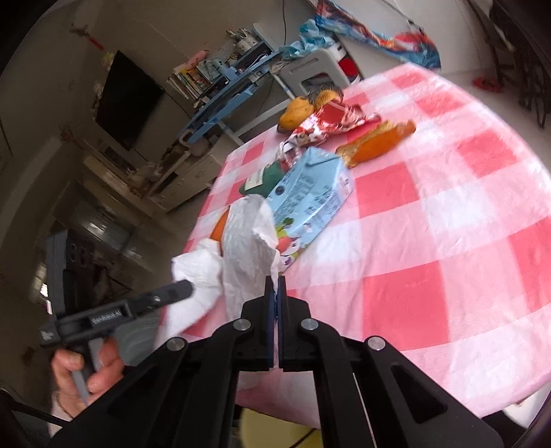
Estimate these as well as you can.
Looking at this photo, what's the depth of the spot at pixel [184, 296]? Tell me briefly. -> Relative to the camera, the spot at pixel [184, 296] sits at a depth of 17.9 cm.
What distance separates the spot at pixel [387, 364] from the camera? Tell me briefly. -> The depth of the spot at pixel [387, 364] is 5.3 cm.
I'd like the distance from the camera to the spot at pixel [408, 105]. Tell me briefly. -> The estimated depth of the spot at pixel [408, 105] from the camera is 21.1 cm.
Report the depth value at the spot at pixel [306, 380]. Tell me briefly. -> The depth of the spot at pixel [306, 380] is 12.4 cm.
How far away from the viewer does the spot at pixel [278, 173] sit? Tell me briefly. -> Along the camera's viewing axis, the spot at pixel [278, 173] is 27.4 cm out.
